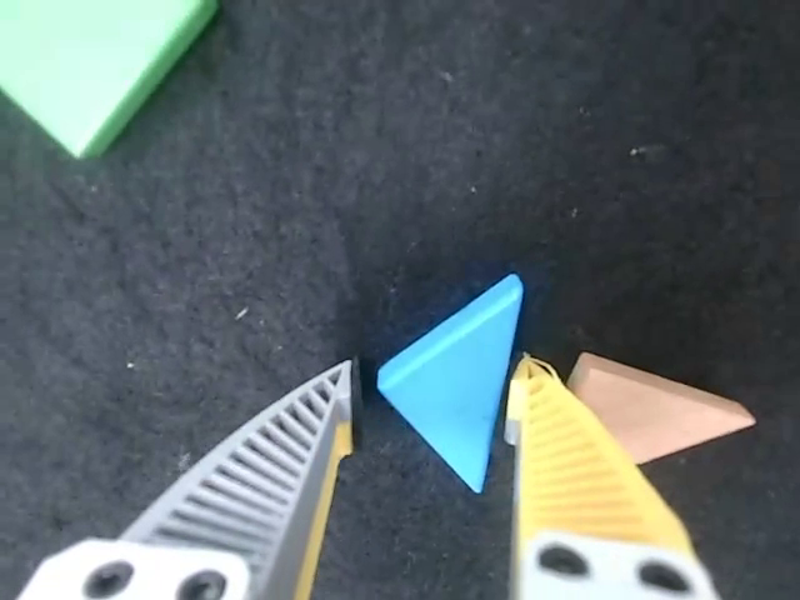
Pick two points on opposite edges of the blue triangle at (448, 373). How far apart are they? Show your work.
True size ~ 2.4 cm
Endpoints: (387, 360), (504, 385)
Apparent size = sqrt((504 - 387)**2 + (385 - 360)**2) = 120 px
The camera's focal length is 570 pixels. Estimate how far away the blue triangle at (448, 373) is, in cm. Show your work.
Distance from the camera = focal length * true size / apparent size = 570 * 2.4 / 120 = 11.4 cm
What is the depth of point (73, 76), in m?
0.095
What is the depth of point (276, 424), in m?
0.106
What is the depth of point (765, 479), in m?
0.125
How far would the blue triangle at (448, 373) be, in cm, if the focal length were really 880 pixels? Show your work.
Distance from the camera = focal length * true size / apparent size = 880 * 2.4 / 120 = 17.6 cm
